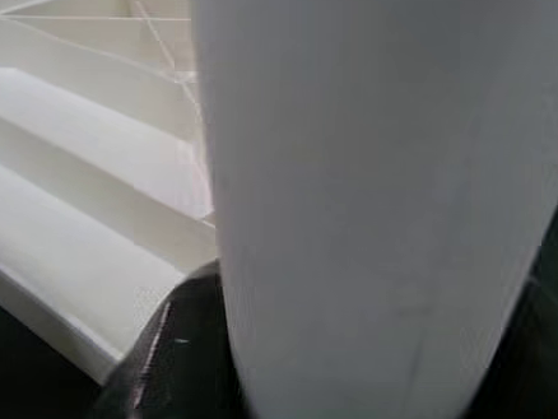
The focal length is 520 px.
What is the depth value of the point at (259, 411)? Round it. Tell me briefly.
Estimated at 6 centimeters.
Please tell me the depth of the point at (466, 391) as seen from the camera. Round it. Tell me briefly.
Roughly 6 centimeters.
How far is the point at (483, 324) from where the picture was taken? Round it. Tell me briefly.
Roughly 6 centimeters.
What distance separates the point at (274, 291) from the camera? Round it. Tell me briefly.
Roughly 5 centimeters from the viewpoint.
